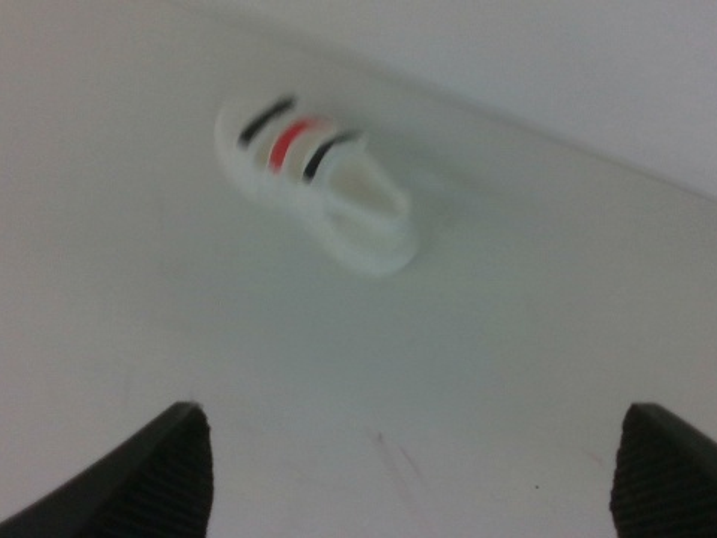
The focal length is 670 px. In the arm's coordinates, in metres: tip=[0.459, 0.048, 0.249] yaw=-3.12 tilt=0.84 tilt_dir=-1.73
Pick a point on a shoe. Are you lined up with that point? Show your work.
Shoe: pixel (321, 178)
Where the gripper would land, going straight down: below the image
Gap right in the image ≈ -0.004 m
Gap up in the image ≈ 0.168 m
Image right, in the arm's axes = (cos(yaw), sin(yaw)) = (cos(-3.12), sin(-3.12)) = (-1.000, -0.022)
Image up, in the arm's axes = (-sin(yaw), cos(yaw)) = (0.022, -1.000)
Move = gap right × image right + gap up × image up = -0.004 × (-1.000, -0.022) + 0.168 × (0.022, -1.000) = (0.008, -0.168) m
Goal = tip + move = (0.459, 0.048) + (0.008, -0.168) = (0.467, -0.120) m
Distance to move = √(0.008² + (-0.168)²) = 0.168 m
Lined up (within 0.02 m)? 0.168 ≥ 0.02, so no
